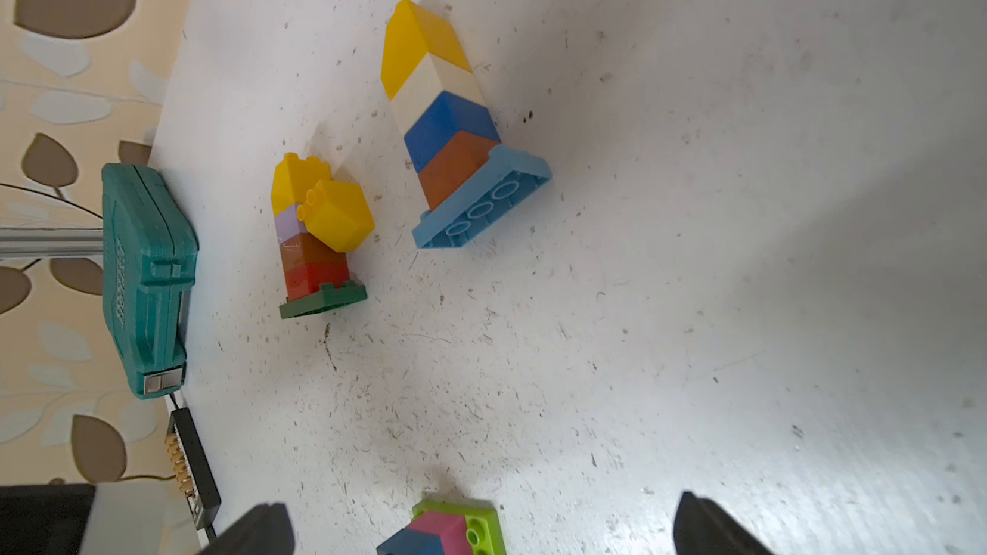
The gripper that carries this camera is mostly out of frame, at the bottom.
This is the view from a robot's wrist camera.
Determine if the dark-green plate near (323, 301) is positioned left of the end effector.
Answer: Yes
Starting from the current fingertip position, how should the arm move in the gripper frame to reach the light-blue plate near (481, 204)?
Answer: Right by 0.0 inches, up by 1.7 inches, forward by 4.5 inches
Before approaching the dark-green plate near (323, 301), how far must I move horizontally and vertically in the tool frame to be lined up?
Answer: Left by 3.8 inches, down by 1.0 inches
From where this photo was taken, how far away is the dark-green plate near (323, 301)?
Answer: 10.0 inches
